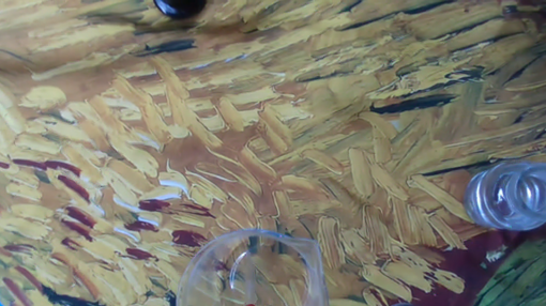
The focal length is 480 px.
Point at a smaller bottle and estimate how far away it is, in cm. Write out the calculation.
Pixel: (519, 194)
Opposite edges: (518, 162), (518, 230)
Apparent size = 230 - 162 = 68 px
Physical size ≈ 4.6 cm
Depth = focal length × physical size / apparent size = 480 × 4.6 / 68 = 32.5 cm
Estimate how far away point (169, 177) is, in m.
0.39
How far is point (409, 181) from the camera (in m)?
0.37
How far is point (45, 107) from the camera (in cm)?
40.4
